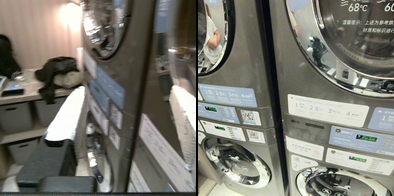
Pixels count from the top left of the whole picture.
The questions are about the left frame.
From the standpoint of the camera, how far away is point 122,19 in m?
0.571

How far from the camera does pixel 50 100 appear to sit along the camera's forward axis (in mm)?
1359

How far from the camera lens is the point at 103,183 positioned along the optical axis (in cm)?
108.9

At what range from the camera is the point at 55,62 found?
1343 mm

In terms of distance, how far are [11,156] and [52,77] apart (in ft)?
2.822

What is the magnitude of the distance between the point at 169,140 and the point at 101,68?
1.596ft

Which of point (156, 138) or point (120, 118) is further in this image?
point (120, 118)

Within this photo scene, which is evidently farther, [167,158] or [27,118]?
[27,118]

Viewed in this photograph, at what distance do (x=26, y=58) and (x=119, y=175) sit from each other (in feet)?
3.994

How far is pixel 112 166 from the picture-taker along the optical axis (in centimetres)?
96.4

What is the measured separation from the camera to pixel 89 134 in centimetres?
132.8

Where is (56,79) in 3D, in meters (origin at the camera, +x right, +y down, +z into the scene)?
(-0.305, -0.137, 1.345)

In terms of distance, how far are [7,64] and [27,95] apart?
0.986ft

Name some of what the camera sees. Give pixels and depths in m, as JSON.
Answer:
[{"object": "shelf", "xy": [21, 95], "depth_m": 1.273}, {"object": "clothes", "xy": [56, 72], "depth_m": 1.335}]

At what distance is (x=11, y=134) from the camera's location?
5.005 ft

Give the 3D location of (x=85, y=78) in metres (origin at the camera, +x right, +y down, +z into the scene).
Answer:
(-0.080, -0.124, 1.132)

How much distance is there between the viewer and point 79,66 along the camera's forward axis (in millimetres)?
1316
